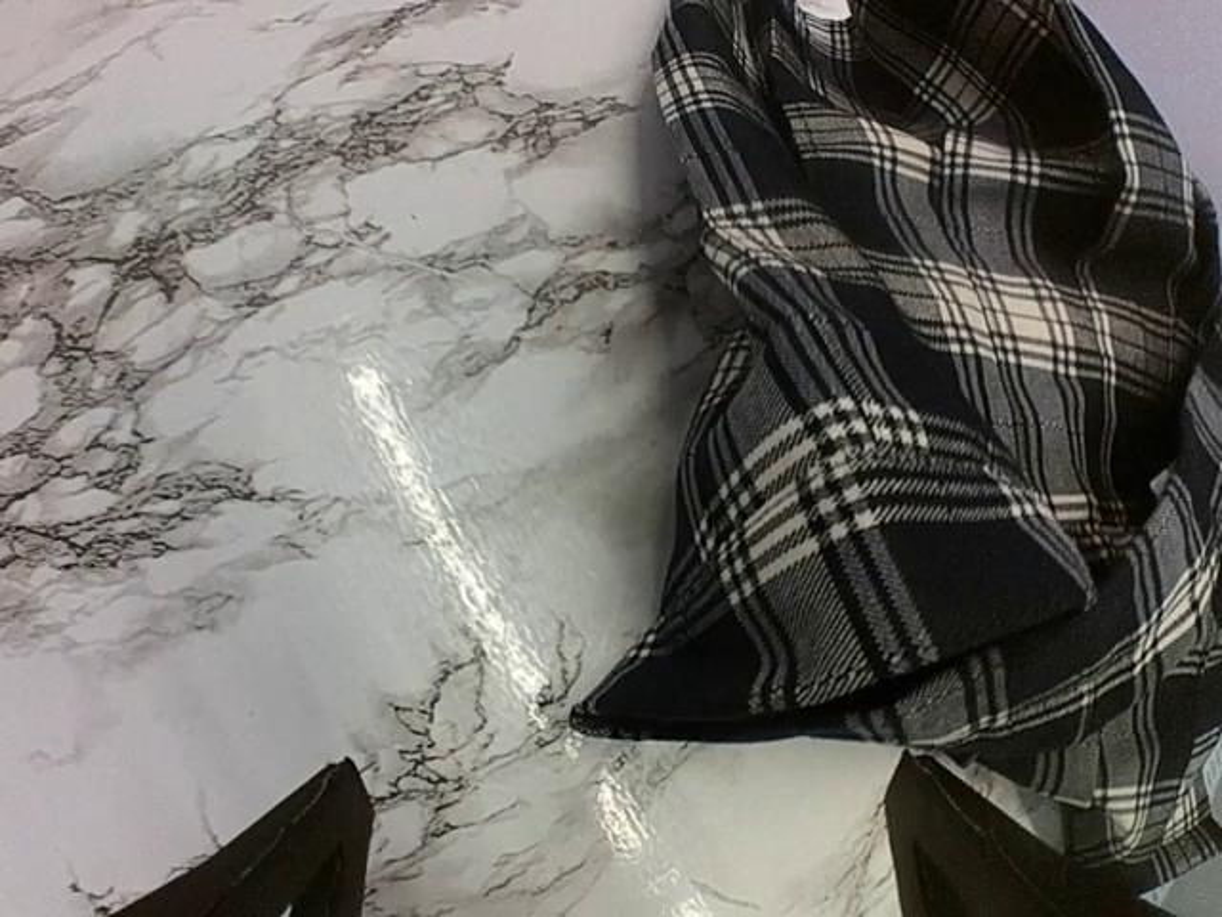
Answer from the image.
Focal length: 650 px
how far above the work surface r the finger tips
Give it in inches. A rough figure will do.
3 in

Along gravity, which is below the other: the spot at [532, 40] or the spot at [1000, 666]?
The spot at [532, 40]

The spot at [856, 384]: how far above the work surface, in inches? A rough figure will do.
3 in

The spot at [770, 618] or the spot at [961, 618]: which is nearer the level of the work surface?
The spot at [770, 618]

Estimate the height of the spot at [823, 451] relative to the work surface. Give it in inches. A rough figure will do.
3 in

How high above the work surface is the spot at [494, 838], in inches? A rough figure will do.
0 in

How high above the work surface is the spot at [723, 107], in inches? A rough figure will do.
2 in

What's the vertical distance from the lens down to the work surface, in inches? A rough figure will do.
7 in

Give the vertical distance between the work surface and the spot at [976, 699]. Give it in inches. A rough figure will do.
3 in

